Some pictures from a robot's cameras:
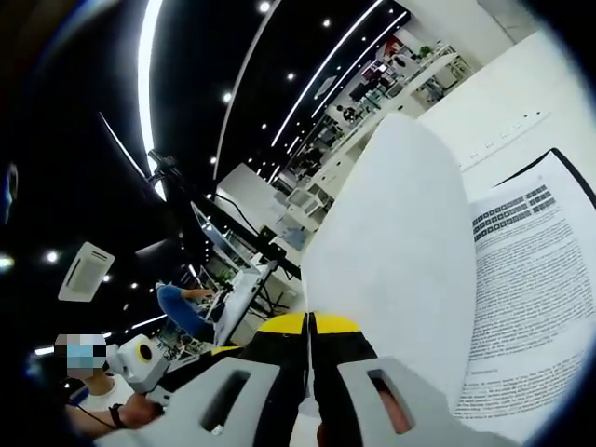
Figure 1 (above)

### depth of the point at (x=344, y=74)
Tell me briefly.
It's 184.2 inches away.

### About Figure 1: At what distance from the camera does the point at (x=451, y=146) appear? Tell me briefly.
The point at (x=451, y=146) sits about 13.3 inches away.

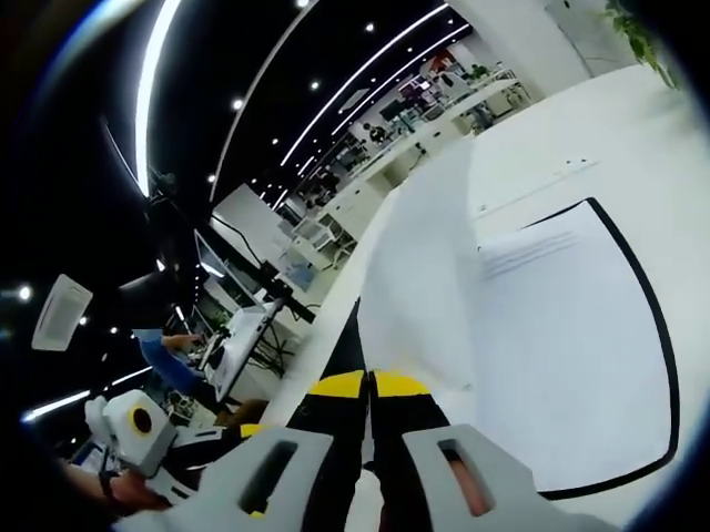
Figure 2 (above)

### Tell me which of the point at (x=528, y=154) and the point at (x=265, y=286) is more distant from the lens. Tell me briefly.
The point at (x=265, y=286) is further away.

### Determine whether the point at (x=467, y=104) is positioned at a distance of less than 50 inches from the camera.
No

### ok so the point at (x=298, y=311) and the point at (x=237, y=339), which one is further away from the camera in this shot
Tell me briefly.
The more distant is the point at (x=298, y=311).

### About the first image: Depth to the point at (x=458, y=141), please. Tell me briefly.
I'd say 12.6 inches.

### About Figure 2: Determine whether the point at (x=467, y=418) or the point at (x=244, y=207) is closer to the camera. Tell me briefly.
The point at (x=467, y=418), by the look of it.

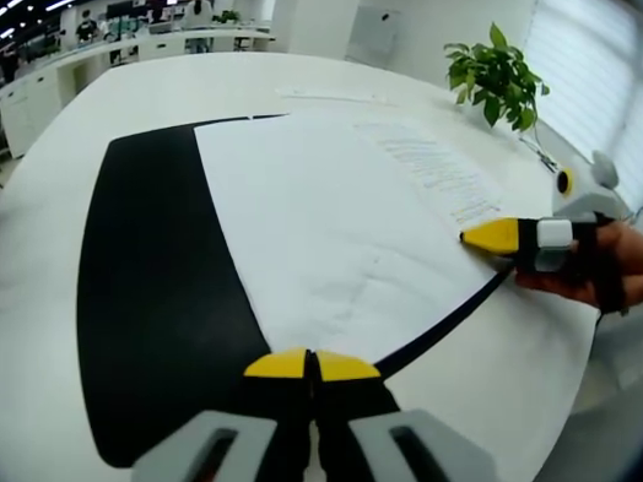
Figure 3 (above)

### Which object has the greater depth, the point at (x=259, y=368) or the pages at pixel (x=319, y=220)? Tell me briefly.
It's the pages at pixel (x=319, y=220).

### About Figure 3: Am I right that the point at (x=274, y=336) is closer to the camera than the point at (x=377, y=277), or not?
Yes

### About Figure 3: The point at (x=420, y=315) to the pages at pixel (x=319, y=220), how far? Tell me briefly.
Straight line: 3.9 inches.

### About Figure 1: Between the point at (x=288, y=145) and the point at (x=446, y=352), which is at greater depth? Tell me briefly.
The point at (x=288, y=145) is farther.

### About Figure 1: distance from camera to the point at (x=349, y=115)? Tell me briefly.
Roughly 183.9 inches.

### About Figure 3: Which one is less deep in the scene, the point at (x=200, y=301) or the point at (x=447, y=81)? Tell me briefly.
The point at (x=200, y=301) is closest.

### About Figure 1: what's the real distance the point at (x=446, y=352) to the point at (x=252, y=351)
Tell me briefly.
It comes to 6.8 inches.

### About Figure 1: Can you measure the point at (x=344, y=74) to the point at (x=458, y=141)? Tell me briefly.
Looks like 252.0 inches.

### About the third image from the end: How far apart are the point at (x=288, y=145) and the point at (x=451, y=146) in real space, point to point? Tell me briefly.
They're about 221.9 inches apart.

